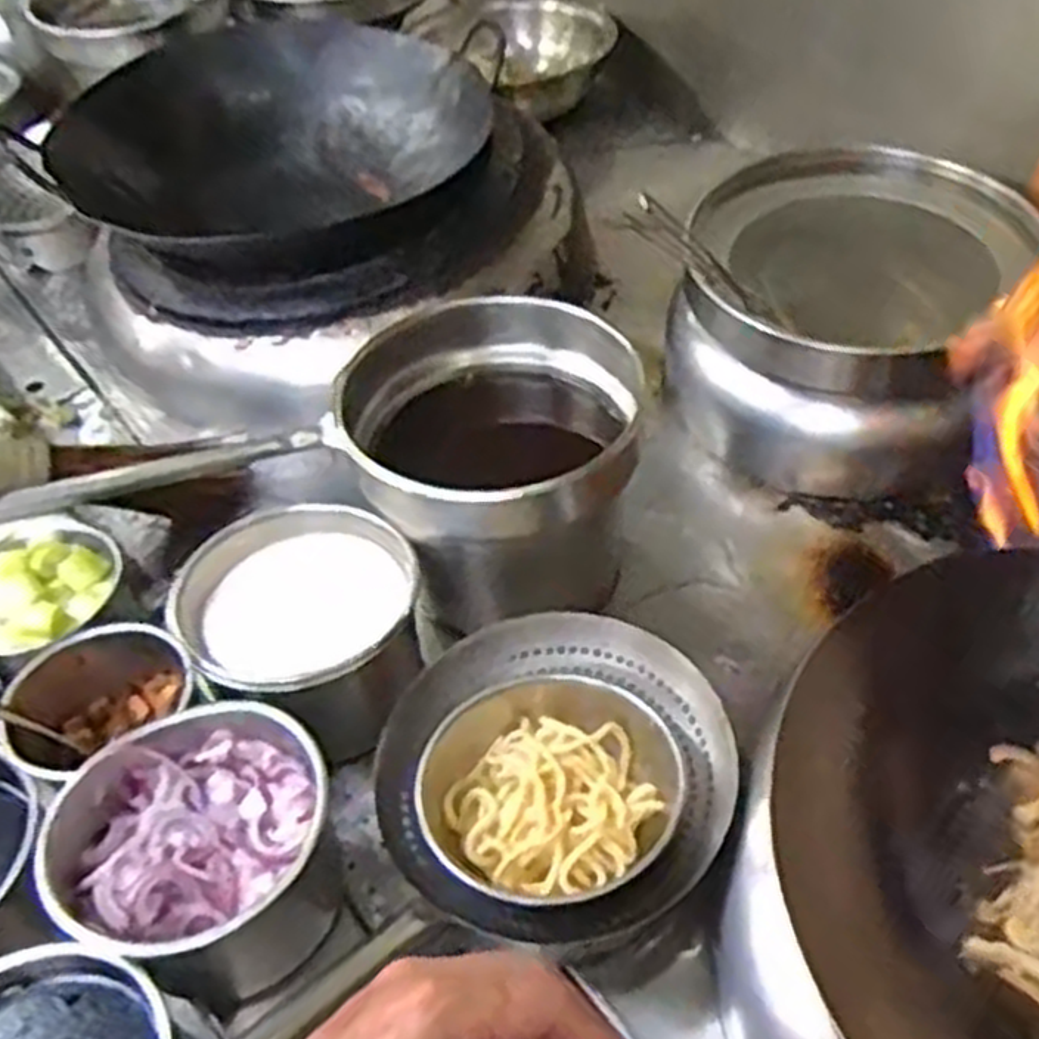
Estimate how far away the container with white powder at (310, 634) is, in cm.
79.2
